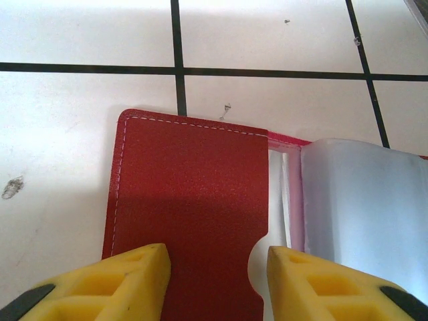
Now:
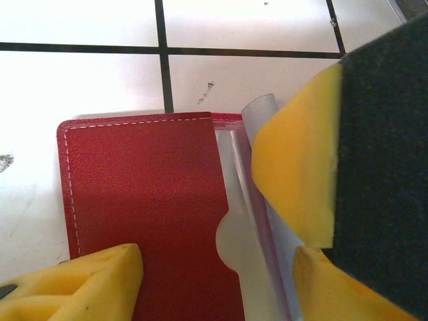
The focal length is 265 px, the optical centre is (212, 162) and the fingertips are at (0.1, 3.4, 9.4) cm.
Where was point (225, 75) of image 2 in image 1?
[243, 97]
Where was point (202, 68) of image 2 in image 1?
[220, 89]
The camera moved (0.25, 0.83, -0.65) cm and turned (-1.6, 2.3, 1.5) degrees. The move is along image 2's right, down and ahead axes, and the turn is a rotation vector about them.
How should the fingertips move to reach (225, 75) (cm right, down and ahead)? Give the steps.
In image 1: (243, 97)
Lens distortion: small
Corrected for the turn = (243, 97) rotated by (1.6, -2.3, -1.5) degrees = (231, 89)
Disparity in y = 89 − 75 = 14 px
Pixels from centre = 89 − 162 = -73 px
Depth = (focal length × move down − pixels from centre × move ahead) ÷ disparity = (265 × 0.83 − (-73) × (-0.65)) ÷ 14 = (219.95 − 47.45) ÷ 14 = 172.5 ÷ 14 = 12.3 cm
Right of the camera = (x − centre x) × depth ÷ focal length = (225 − 212) × 12.3 ÷ 265 = 0.6 cm
Down from the camera = (y − centre y) × depth ÷ focal length = (75 − 162) × 12.3 ÷ 265 = -4.0 cm
From the fingertips = (right, down, depth) − fingertips = (0.6, -4.0, 12.3) − (0.1, 3.4, 9.4) = (0.5, -7.4, 2.9) cm
Would closing now pinch that exact spot? no
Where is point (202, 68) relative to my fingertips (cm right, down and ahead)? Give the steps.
In image 1: (220, 89)
Lens distortion: small
Corrected for the turn = (220, 89) rotated by (1.6, -2.3, -1.5) degrees = (207, 81)
Disparity in y = 81 − 68 = 13 px
Pixels from centre = 81 − 162 = -81 px
Depth = (focal length × move down − pixels from centre × move ahead) ÷ disparity = (265 × 0.83 − (-81) × (-0.65)) ÷ 13 = (219.95 − 52.65) ÷ 13 = 167.3 ÷ 13 = 12.9 cm
Right of the camera = (x − centre x) × depth ÷ focal length = (202 − 212) × 12.9 ÷ 265 = -0.5 cm
Down from the camera = (y − centre y) × depth ÷ focal length = (68 − 162) × 12.9 ÷ 265 = -4.6 cm
From the fingertips = (right, down, depth) − fingertips = (-0.5, -4.6, 12.9) − (0.1, 3.4, 9.4) = (-0.6, -8.0, 3.5) cm
Would closing now pinch that exact spot? no
